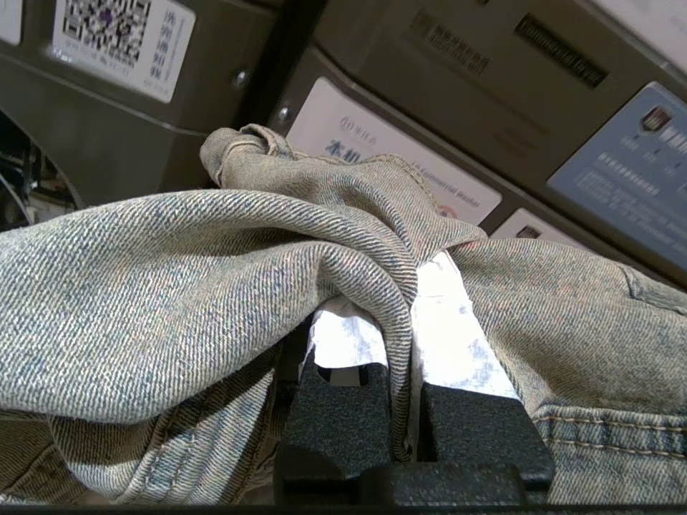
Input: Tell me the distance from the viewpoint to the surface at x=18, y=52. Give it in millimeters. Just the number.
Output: 392
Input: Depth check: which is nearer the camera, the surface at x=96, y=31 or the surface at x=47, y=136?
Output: surface at x=96, y=31
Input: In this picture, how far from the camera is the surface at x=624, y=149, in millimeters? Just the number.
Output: 373
